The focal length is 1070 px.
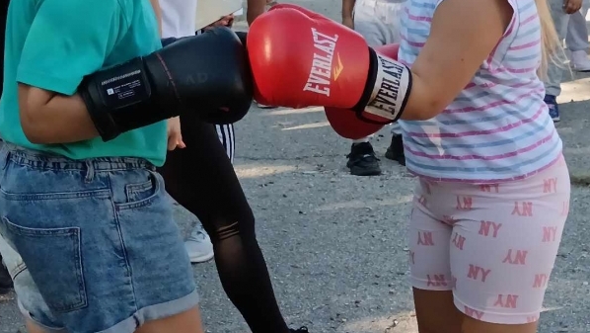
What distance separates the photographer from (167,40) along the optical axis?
10.0 feet

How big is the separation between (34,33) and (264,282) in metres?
1.33

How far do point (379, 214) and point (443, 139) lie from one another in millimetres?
2270

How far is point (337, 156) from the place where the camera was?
17.6ft

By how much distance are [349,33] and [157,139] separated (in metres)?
0.44

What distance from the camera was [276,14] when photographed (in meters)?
2.04

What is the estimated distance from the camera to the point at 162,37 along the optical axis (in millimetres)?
3067

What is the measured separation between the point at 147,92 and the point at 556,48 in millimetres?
1221

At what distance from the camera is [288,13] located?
2038 millimetres

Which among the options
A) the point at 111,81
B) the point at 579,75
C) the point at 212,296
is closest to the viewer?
the point at 111,81

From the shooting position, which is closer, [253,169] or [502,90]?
[502,90]

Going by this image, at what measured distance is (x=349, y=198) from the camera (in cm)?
474

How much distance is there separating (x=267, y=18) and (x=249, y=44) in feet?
0.21

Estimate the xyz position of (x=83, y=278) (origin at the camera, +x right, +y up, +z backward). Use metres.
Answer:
(-0.40, -0.21, -2.05)

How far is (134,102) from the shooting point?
6.27 feet

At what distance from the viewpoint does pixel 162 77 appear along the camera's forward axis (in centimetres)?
193

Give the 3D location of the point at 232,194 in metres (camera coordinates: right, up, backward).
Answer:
(-0.17, -0.08, -2.97)

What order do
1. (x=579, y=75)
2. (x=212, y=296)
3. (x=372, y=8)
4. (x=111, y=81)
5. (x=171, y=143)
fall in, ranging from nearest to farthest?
(x=111, y=81) < (x=171, y=143) < (x=212, y=296) < (x=372, y=8) < (x=579, y=75)

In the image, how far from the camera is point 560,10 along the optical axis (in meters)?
6.23

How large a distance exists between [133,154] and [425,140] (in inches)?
24.6

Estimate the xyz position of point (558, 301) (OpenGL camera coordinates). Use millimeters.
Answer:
(902, -461, -3674)

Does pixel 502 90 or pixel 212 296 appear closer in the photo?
pixel 502 90

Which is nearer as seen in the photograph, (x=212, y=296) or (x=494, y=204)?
(x=494, y=204)
